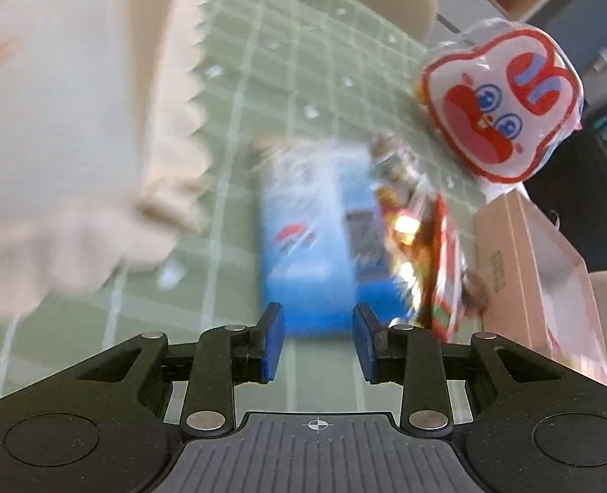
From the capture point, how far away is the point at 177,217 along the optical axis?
0.210 meters

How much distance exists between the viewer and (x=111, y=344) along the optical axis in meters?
0.161

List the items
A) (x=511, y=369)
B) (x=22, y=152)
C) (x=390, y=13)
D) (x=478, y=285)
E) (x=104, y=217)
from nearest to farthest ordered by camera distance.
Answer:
(x=511, y=369) < (x=22, y=152) < (x=104, y=217) < (x=478, y=285) < (x=390, y=13)

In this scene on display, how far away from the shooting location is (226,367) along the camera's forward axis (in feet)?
0.265

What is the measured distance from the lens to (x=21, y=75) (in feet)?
0.360

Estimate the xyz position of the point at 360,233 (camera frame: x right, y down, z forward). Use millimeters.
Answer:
(37, -9, 243)

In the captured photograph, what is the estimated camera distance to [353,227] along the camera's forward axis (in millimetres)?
244

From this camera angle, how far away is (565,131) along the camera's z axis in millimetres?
404

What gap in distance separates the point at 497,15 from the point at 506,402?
1553mm

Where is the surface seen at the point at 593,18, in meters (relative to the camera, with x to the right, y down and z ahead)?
(2.194, -1.681, 1.808)

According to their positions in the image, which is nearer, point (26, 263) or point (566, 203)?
point (26, 263)

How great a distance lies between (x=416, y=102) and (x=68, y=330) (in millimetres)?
503

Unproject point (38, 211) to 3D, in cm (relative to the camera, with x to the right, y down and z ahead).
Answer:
(-12.8, -1.4, 14.9)

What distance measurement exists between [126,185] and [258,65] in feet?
0.689

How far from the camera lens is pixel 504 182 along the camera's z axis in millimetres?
464

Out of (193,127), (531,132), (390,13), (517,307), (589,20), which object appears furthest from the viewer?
(589,20)

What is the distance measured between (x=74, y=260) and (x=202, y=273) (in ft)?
0.239

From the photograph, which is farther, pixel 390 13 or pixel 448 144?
pixel 390 13

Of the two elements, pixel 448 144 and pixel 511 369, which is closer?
pixel 511 369

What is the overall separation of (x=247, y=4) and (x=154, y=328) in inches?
15.46

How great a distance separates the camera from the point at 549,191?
6.470 feet

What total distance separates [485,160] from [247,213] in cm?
35.9

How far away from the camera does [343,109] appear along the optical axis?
37.5 cm
